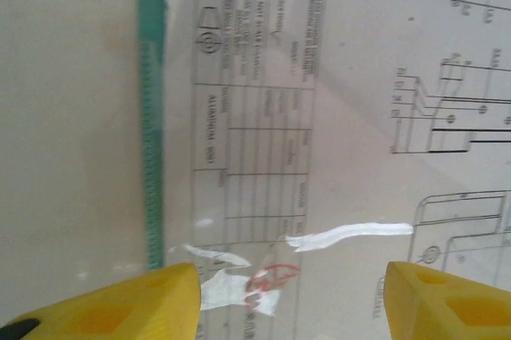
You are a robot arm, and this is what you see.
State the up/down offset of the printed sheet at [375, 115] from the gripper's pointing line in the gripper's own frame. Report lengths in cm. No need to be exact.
Up: 3 cm

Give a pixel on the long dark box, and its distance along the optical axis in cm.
No long dark box in view, so I can't say.

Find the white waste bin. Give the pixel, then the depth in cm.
I can't tell, because I don't see any white waste bin.

